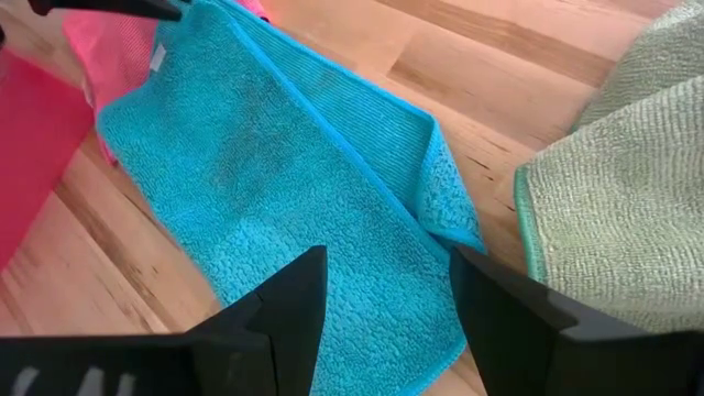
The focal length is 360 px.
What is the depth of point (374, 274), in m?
0.204
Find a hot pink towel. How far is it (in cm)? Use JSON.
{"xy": [45, 110], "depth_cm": 28.4}
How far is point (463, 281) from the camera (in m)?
0.093
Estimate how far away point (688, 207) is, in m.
0.129
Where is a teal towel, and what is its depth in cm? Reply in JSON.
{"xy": [282, 161], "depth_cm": 23.7}
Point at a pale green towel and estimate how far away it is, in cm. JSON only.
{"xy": [609, 188], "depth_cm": 13.8}
